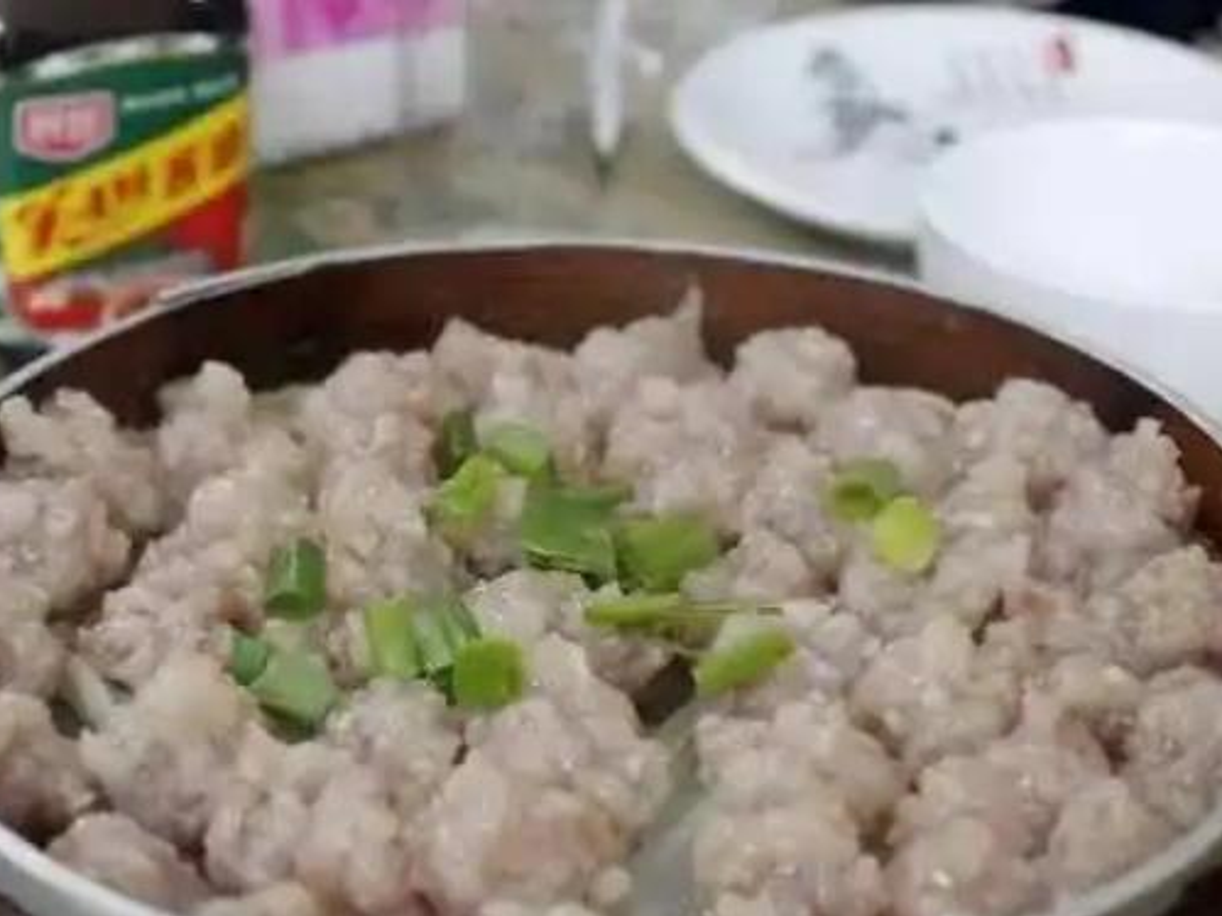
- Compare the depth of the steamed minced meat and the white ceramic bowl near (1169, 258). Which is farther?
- the white ceramic bowl
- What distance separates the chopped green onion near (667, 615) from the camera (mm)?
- around 657 mm
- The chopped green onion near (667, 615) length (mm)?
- around 30 mm
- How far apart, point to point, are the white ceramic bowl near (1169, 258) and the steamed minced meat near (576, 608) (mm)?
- around 277 mm
